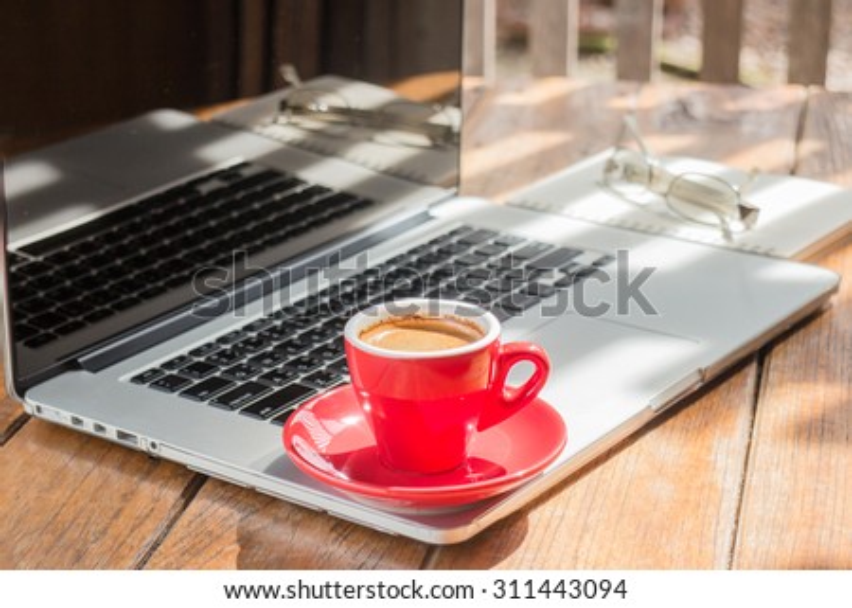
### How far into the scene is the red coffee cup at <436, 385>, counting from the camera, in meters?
0.922 meters

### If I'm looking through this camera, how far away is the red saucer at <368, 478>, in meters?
0.940 meters

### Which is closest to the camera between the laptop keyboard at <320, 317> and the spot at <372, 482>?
the spot at <372, 482>

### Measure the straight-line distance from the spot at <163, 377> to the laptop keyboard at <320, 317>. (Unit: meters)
0.097 meters

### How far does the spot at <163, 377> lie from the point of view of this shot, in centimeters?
103.5 centimeters

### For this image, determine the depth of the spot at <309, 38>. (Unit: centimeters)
115.3 centimeters

